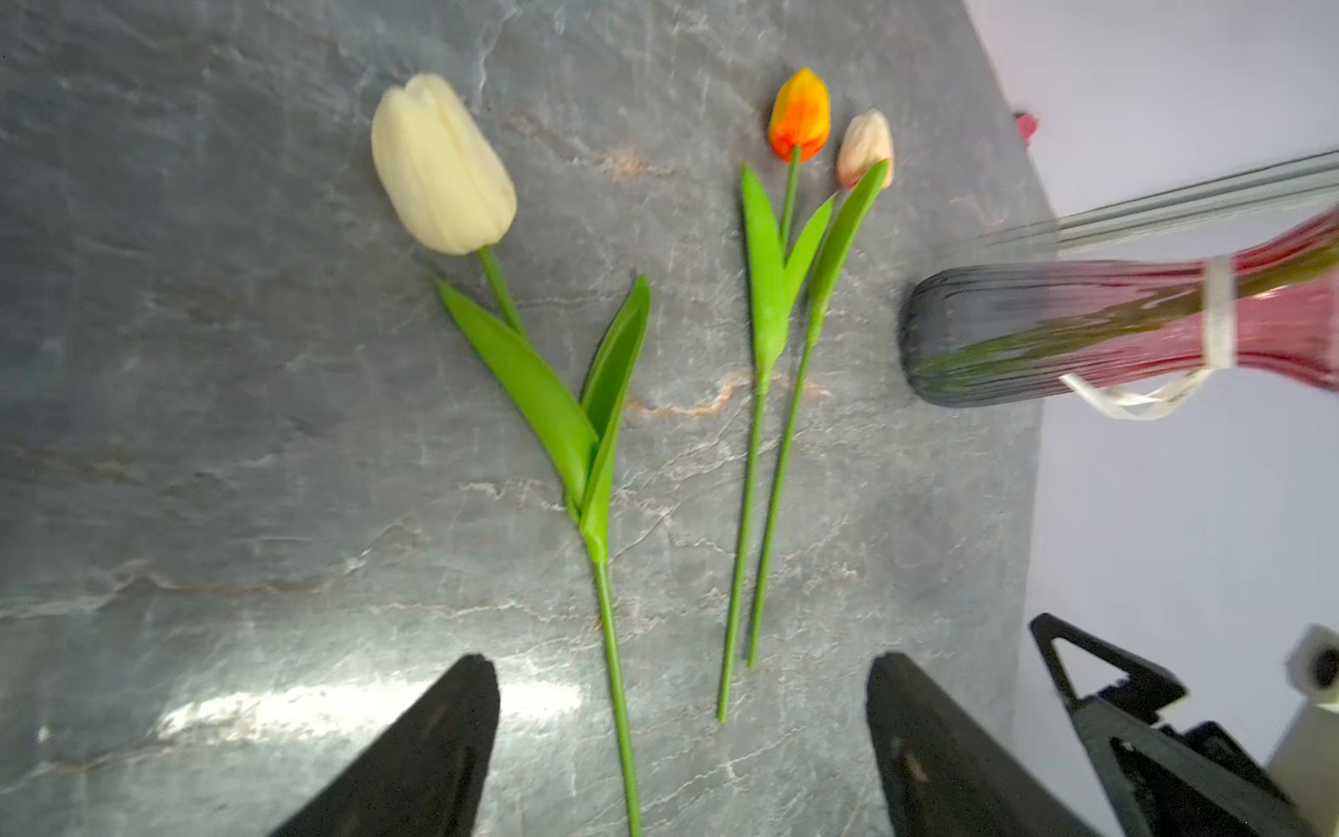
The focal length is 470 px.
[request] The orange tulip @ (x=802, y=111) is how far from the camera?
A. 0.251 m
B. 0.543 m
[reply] A.
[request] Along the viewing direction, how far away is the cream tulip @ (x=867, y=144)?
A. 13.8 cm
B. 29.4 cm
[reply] B.
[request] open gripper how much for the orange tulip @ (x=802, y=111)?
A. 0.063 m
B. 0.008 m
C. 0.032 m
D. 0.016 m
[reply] C.
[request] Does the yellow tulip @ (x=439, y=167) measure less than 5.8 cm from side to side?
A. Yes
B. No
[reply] A.
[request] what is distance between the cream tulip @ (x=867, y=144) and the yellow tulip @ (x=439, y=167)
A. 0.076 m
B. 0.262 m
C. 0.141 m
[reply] B.
